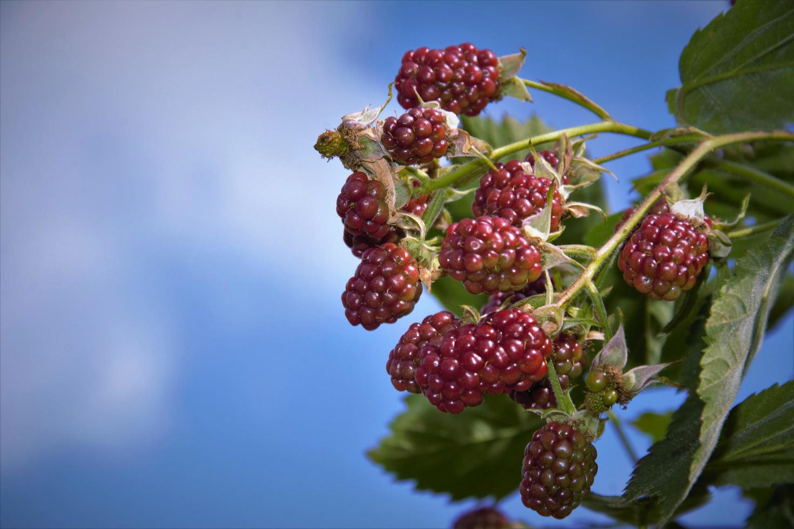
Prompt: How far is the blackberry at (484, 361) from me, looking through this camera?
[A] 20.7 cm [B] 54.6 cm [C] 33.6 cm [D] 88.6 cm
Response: A

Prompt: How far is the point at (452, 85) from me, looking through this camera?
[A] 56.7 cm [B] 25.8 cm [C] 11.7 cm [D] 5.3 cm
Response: B

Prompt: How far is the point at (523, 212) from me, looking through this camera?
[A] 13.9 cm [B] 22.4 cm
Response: B

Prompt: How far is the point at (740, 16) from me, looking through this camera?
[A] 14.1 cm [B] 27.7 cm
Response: B

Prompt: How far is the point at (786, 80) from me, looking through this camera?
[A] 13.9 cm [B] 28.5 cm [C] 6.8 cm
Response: B

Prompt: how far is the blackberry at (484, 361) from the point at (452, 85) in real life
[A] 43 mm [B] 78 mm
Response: B

